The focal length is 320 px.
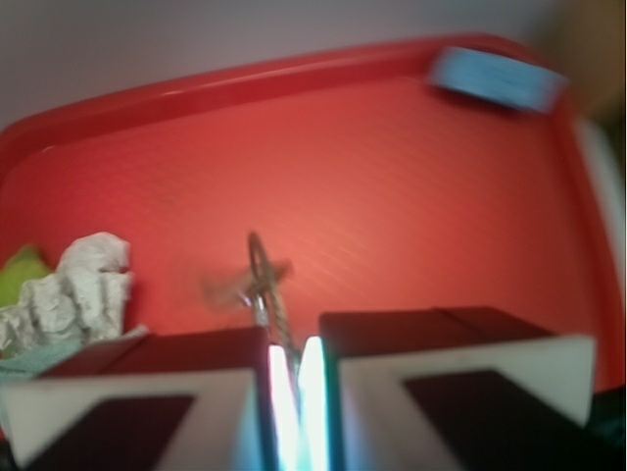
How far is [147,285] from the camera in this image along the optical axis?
0.600 ft

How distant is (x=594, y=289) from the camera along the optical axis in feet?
0.580

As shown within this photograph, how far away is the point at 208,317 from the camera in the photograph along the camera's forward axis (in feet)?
0.588

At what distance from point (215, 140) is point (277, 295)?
0.339 feet

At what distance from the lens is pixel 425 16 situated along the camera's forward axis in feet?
0.586

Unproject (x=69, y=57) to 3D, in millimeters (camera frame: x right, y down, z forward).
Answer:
(-127, -102, 166)

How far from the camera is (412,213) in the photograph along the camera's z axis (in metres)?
0.189

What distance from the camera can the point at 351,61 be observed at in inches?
7.58

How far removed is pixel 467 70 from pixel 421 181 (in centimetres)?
7.5

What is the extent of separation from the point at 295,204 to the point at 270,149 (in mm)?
39

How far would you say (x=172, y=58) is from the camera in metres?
0.180

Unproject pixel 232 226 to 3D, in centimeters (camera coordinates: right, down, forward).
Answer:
(-3.8, -0.8, 18.9)

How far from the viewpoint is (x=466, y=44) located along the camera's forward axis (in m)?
0.193

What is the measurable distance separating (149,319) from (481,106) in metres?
0.243

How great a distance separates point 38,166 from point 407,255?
24.1 cm

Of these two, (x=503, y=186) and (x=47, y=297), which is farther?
(x=503, y=186)

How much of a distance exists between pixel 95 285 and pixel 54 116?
119mm

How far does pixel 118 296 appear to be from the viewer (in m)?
0.165

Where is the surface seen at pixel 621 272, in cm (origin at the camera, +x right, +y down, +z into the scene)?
(19.2, 1.9, 17.1)
